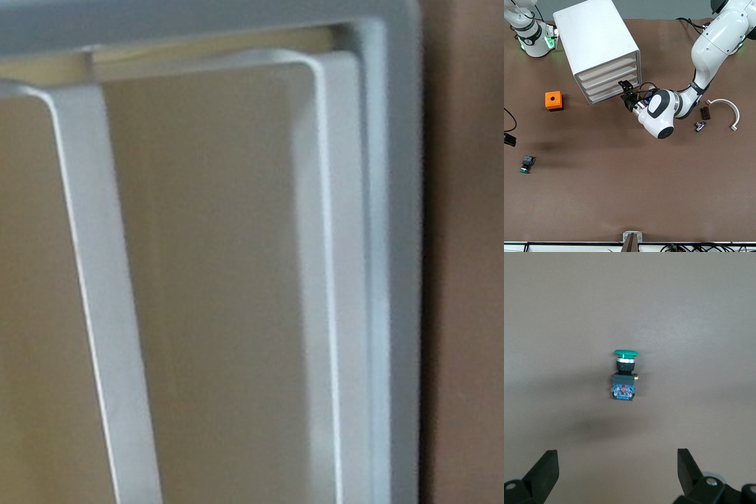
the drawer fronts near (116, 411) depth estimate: 15.8 centimeters
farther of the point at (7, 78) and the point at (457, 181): the point at (457, 181)
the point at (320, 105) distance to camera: 18.4 centimeters
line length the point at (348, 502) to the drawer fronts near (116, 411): 8.8 centimeters
